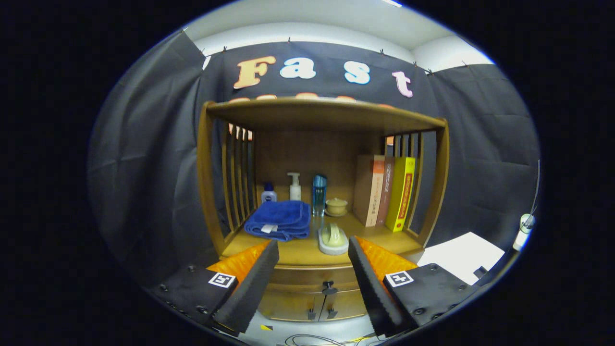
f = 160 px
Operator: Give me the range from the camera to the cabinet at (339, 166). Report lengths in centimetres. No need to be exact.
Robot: Depth: 65cm.
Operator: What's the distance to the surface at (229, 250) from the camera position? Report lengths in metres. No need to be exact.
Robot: Around 0.33m.
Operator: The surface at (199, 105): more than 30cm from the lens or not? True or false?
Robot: True.
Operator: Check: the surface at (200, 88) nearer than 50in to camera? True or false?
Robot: True.
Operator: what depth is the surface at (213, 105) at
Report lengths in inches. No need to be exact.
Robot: The depth is 10in.
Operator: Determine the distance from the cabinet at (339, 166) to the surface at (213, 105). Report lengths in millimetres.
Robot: Somewhere around 529mm.
